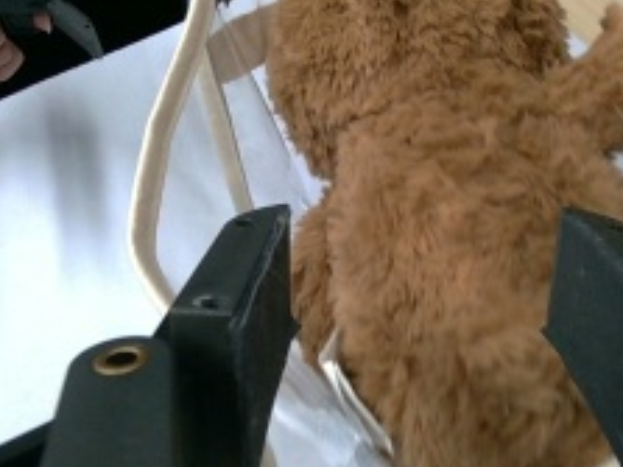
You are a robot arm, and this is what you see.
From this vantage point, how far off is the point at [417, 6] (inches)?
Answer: It's roughly 8.6 inches from the lens.
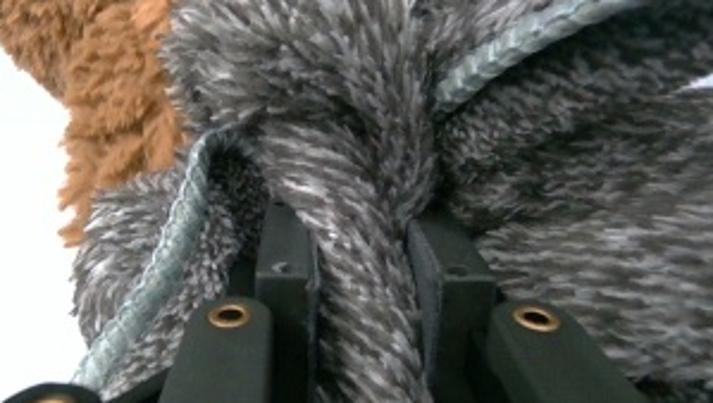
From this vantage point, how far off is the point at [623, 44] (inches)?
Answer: It's roughly 3.3 inches from the lens.
